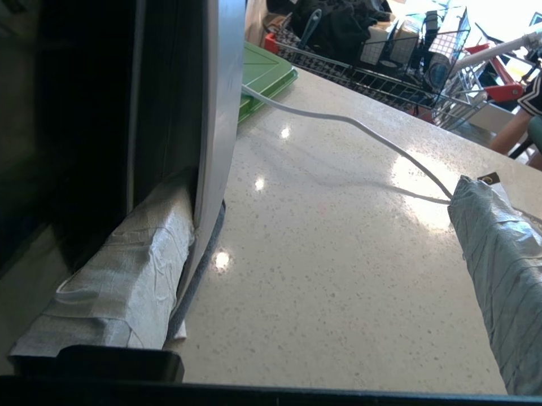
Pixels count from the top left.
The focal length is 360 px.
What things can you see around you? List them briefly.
Speckled counter, white cable, green object, wire basket or cart, tape-wrapped gripper fingers
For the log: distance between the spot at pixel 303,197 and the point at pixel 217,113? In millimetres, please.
315 millimeters.
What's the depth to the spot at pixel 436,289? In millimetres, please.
372 millimeters.
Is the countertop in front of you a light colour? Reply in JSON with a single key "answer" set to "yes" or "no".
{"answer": "yes"}
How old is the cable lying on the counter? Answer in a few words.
Can't tell from the photo
